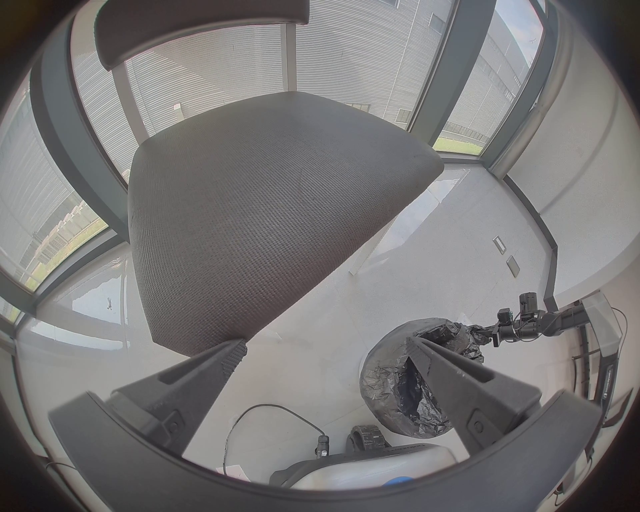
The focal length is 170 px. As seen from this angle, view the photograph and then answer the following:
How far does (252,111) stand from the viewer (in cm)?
19.6

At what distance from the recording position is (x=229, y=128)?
163mm

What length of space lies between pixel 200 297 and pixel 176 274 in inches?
0.87

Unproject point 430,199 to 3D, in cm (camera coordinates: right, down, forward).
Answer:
(62.1, -32.6, 84.6)

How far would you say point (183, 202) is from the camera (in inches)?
4.11

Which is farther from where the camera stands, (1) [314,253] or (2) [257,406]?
(2) [257,406]

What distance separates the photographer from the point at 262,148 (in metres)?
0.139

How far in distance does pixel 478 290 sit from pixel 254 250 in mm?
932

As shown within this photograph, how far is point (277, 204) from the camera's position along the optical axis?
10.8 centimetres

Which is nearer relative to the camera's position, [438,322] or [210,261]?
[210,261]

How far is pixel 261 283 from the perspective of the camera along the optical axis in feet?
0.292

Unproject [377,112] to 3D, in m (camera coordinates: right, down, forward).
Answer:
(0.273, -0.697, 0.656)

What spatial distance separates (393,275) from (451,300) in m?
0.282

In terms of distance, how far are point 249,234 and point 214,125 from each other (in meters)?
0.203

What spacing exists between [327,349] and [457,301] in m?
0.555

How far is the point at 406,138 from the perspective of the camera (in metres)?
0.195

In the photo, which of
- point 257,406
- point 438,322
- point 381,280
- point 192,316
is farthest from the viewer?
point 381,280

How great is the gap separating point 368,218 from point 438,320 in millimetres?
326

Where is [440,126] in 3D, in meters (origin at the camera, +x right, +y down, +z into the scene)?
(0.628, -0.685, 0.654)

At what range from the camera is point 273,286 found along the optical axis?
0.298ft

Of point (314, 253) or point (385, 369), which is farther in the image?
point (385, 369)

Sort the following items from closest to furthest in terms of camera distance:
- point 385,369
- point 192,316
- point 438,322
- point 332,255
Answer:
1. point 192,316
2. point 332,255
3. point 385,369
4. point 438,322

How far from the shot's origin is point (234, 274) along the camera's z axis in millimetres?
87
